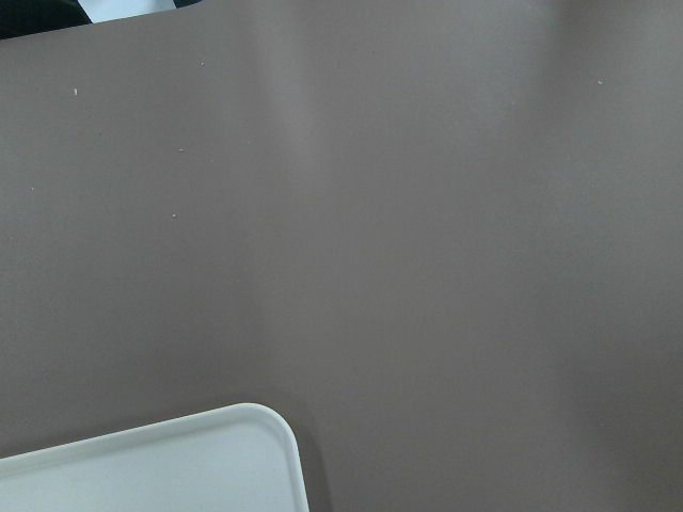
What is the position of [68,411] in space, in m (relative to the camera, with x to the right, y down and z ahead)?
(-0.187, 0.104, 0.339)

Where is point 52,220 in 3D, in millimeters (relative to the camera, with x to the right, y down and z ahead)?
(-227, -30, 389)

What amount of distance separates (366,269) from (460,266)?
0.221ft

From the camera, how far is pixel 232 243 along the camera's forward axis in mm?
373

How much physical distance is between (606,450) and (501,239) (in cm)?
15.2

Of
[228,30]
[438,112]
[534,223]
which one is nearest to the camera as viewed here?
[534,223]

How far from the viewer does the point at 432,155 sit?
15.27 inches

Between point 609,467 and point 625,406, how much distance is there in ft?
0.13

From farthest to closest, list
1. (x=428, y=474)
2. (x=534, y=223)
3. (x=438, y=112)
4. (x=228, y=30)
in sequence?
(x=228, y=30)
(x=438, y=112)
(x=534, y=223)
(x=428, y=474)

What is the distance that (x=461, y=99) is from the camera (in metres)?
0.40

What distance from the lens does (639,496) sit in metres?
0.30

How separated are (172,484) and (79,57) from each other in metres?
0.37

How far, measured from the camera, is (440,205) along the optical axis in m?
0.37

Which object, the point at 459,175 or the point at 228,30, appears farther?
the point at 228,30

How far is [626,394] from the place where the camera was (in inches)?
12.62

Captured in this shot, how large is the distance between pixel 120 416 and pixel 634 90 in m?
0.46

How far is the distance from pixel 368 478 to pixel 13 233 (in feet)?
1.07

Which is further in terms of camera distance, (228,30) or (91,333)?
(228,30)

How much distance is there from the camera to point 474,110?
1.310ft

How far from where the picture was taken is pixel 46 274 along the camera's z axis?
374 mm

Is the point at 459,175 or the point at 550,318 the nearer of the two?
the point at 550,318

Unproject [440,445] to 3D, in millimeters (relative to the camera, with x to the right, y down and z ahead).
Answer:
(63, 119, 317)

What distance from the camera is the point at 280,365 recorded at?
0.34 m
